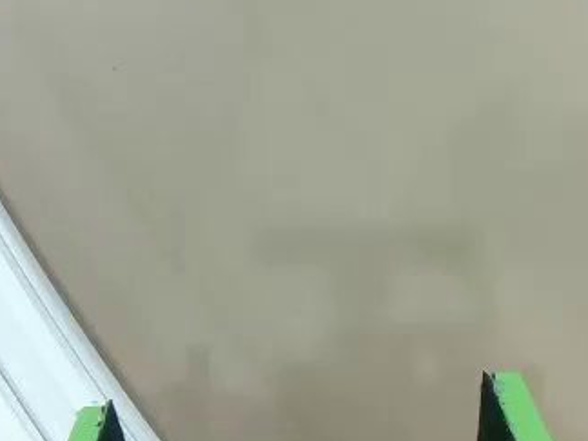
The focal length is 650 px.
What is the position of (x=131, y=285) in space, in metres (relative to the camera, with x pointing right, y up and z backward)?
(-0.064, -0.026, -0.253)

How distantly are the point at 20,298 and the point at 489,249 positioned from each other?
0.187 meters

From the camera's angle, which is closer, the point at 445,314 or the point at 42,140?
the point at 445,314

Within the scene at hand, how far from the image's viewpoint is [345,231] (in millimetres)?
246

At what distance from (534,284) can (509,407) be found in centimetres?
12.8

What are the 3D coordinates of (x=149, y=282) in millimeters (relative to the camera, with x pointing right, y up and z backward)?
(-57, -24, -252)

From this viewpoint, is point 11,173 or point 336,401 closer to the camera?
point 336,401

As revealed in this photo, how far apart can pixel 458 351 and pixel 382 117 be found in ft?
0.307

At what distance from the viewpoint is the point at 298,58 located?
256 mm

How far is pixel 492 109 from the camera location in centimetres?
24.5

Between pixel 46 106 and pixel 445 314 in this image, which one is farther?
pixel 46 106

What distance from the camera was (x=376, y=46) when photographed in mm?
253

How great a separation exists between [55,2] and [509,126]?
0.203 meters

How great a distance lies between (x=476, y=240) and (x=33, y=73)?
0.654ft

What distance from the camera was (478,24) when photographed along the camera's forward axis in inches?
9.82

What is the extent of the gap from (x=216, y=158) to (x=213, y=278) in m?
0.047

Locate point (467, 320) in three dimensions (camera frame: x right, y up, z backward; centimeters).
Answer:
(6.5, -3.7, -23.7)

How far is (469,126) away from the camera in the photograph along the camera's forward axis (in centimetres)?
24.5

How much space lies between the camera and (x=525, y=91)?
244mm

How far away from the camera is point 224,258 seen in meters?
0.250

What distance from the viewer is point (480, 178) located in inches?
9.55
